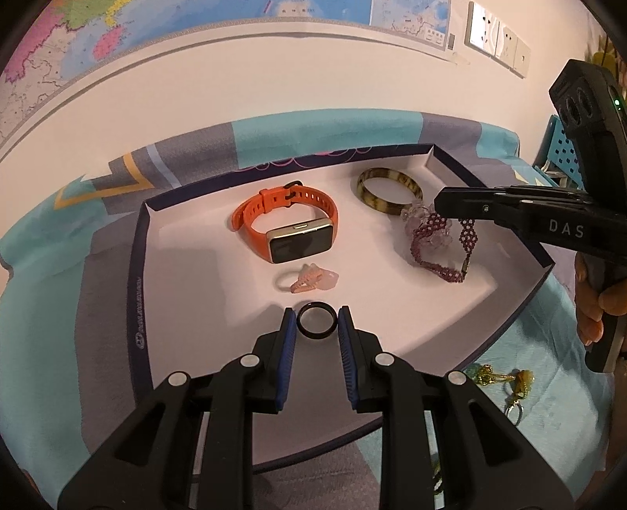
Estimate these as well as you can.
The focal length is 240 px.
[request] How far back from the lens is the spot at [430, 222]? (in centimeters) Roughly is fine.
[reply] About 16 cm from the camera.
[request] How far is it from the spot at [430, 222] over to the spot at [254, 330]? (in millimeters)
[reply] Roughly 141 mm.
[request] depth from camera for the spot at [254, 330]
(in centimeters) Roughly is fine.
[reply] Approximately 13 cm.
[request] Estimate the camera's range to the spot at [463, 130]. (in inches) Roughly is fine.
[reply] It's roughly 12 in from the lens.
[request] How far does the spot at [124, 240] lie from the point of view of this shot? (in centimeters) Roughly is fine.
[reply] Close to 16 cm.
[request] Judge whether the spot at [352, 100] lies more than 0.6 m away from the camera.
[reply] No
